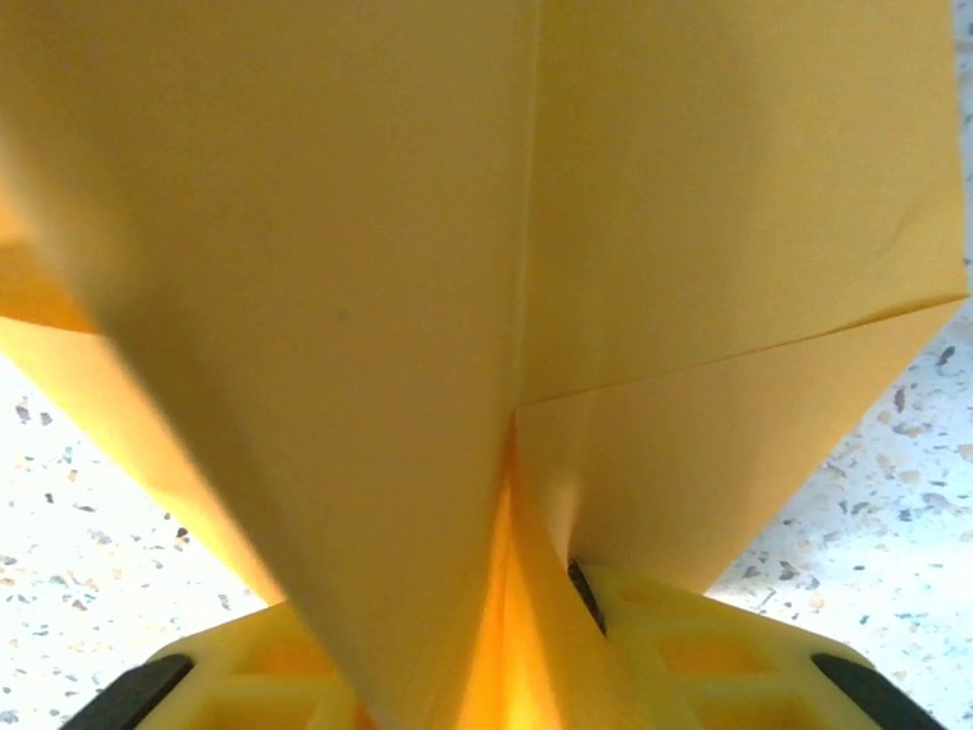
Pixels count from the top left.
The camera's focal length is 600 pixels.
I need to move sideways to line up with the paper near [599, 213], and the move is 1.2 cm to the right.
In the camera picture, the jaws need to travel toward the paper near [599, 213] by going up.
